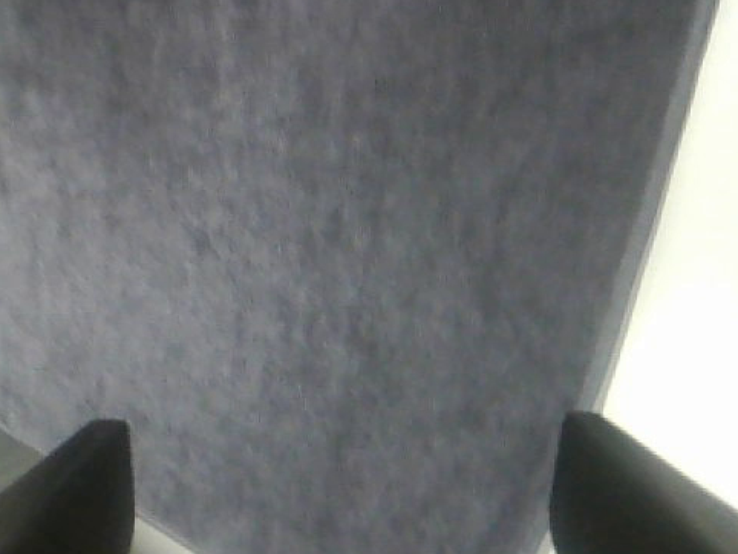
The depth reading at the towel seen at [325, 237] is 0.282m.
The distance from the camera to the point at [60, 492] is 0.091m.
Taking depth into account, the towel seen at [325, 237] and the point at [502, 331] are 0.072m apart.
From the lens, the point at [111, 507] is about 0.109m away.
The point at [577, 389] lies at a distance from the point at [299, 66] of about 0.147m.
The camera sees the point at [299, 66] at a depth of 0.268m.
